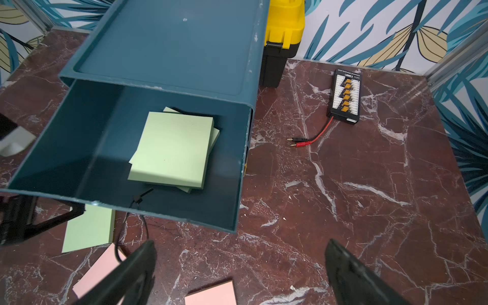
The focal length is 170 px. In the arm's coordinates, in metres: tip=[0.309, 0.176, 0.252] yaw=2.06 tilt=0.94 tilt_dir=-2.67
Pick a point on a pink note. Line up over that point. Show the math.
Pink note: pixel (219, 294)
Going straight down, the gripper lands at: (237, 246)
Error right in the picture ~ -0.028 m
Error up in the picture ~ -0.065 m
Picture right, in the arm's axes = (cos(yaw), sin(yaw)) = (cos(2.06), sin(2.06)) = (-0.470, 0.883)
Picture up, in the arm's axes = (-sin(yaw), cos(yaw)) = (-0.883, -0.470)
Move = error right * picture right + error up * picture up = -0.028 * (-0.470, 0.883) + (-0.065) * (-0.883, -0.470) = (0.071, 0.006) m
Goal = tip + move = (0.309, 0.176) + (0.071, 0.006) = (0.380, 0.182) m
Length of the move = sqrt(0.071**2 + 0.006**2) = 0.071 m
Lined up already (within 0.02 m)? 0.071 >= 0.02, so no
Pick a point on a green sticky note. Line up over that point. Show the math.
Green sticky note: pixel (89, 229)
Going straight down, the gripper lands at: (237, 246)
Error right in the picture ~ -0.267 m
Error up in the picture ~ 0.022 m
Picture right, in the arm's axes = (cos(yaw), sin(yaw)) = (cos(2.06), sin(2.06)) = (-0.470, 0.883)
Picture up, in the arm's axes = (-sin(yaw), cos(yaw)) = (-0.883, -0.470)
Move = error right * picture right + error up * picture up = -0.267 * (-0.470, 0.883) + 0.022 * (-0.883, -0.470) = (0.106, -0.246) m
Goal = tip + move = (0.309, 0.176) + (0.106, -0.246) = (0.415, -0.070) m
Length of the move = sqrt(0.106**2 + (-0.246)**2) = 0.268 m
Lined up already (within 0.02 m)? 0.268 >= 0.02, so no
